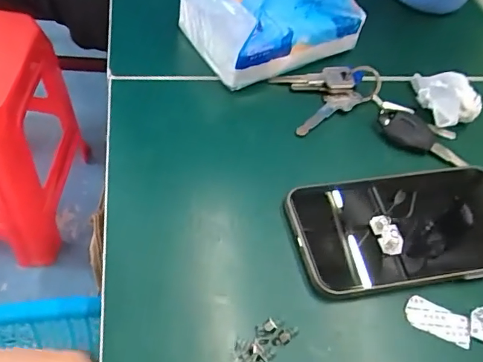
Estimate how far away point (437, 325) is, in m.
0.287
